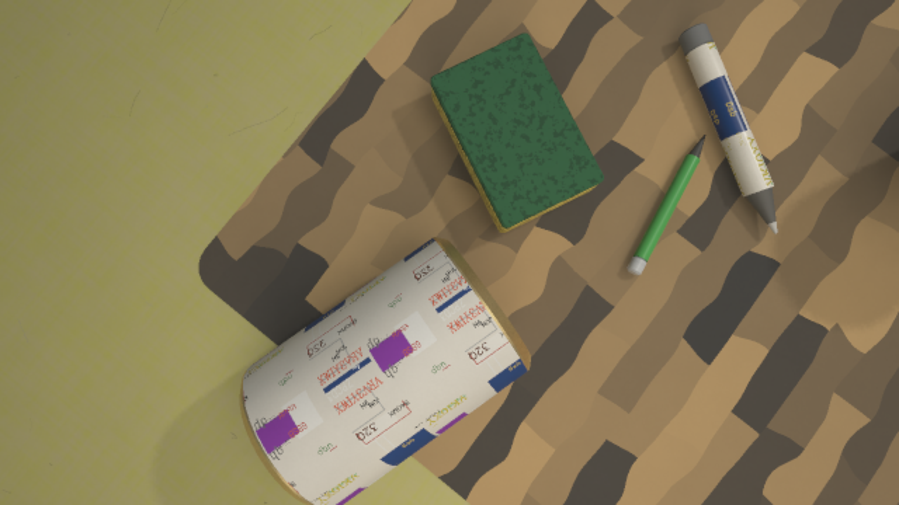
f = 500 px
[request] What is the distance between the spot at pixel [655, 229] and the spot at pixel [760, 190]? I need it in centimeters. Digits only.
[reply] 5.6
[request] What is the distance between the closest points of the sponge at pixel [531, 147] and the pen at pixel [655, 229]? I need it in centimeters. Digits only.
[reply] 3.6
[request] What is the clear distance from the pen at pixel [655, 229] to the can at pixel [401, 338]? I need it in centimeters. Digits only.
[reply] 7.2
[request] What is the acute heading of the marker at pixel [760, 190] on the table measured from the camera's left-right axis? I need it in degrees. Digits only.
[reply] 71
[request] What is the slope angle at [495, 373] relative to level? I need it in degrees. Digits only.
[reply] 45
